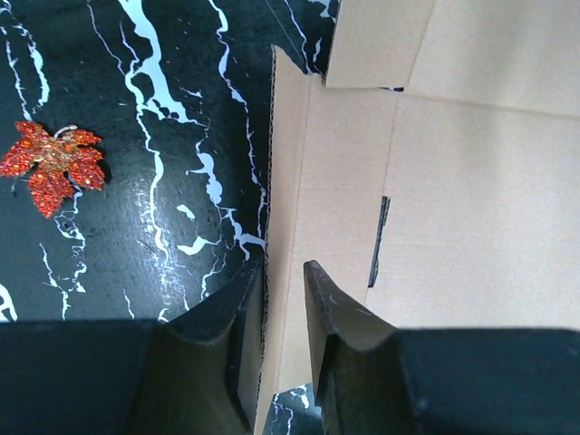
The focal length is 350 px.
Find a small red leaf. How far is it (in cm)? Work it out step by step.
Position in the image: (49, 188)
Opposite edges: (33, 201), (63, 174)
Span in the image = √((63 - 33)² + (201 - 174)²) = 40 px
Physical span ≈ 2.1 cm
Distance = focal length · physical span / span in the image = 350 · 2.1 / 40 = 18.4 cm
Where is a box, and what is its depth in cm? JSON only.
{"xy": [469, 153], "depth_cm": 21.8}
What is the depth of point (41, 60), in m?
0.166
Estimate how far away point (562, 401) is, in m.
0.033
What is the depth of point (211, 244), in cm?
20.3
